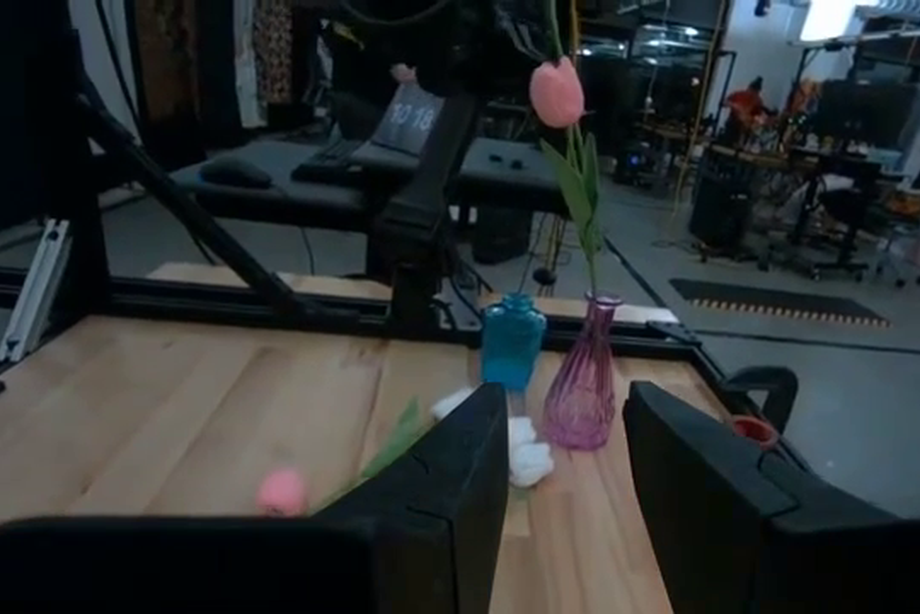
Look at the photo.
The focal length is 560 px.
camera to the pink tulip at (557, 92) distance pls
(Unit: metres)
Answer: 0.40 metres
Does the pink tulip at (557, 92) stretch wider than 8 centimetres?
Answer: no
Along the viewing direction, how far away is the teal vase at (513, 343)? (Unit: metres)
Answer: 0.57 metres
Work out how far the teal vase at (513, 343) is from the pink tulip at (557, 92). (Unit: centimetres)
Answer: 26 centimetres
